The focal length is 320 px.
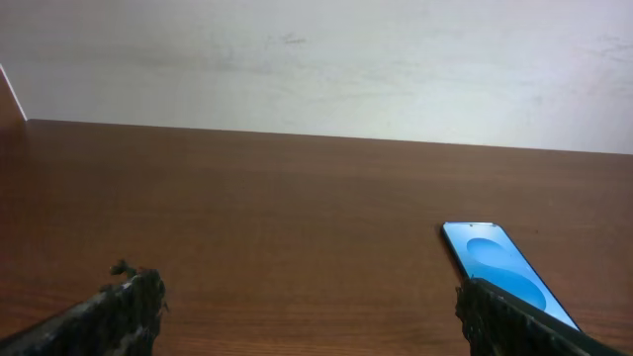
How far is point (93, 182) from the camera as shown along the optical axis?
44.7 centimetres

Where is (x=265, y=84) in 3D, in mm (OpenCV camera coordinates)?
(-94, -172, 585)

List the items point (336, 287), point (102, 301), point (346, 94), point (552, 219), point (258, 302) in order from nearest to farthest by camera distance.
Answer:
point (102, 301)
point (258, 302)
point (336, 287)
point (552, 219)
point (346, 94)

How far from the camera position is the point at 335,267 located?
1.101 ft

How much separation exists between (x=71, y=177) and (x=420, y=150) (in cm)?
56.7

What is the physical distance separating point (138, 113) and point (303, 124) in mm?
320

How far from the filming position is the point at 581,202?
0.474m

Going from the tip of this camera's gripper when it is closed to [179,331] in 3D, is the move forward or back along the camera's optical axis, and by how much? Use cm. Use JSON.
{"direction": "forward", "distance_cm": 16.8}

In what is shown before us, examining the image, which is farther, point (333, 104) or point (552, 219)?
point (333, 104)

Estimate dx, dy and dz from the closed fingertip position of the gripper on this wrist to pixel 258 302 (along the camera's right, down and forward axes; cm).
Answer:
(-5.3, 7.9, 19.8)

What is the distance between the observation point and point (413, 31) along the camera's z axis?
0.534 m

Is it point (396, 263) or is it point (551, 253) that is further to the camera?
point (551, 253)

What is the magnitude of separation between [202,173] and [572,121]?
679 mm

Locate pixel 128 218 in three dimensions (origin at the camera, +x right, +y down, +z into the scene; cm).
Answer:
(-22.8, 4.7, 38.5)

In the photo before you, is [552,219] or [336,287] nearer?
[336,287]

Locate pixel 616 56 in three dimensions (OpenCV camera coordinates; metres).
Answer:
(0.514, -0.210, 0.546)

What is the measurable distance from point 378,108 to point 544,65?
0.967 feet

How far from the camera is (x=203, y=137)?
594 millimetres

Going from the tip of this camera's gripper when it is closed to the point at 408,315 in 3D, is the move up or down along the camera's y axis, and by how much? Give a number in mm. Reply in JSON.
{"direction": "down", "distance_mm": 90}

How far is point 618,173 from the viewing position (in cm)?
56.2

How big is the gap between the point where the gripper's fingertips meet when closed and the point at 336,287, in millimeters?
231

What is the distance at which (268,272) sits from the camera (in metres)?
0.325

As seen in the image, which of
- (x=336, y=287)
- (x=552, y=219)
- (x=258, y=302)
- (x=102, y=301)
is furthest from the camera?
(x=552, y=219)

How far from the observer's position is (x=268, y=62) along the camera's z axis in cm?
56.6

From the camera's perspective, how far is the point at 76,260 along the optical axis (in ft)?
1.057

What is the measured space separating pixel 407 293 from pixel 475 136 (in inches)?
17.08

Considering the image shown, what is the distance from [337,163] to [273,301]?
0.289 meters
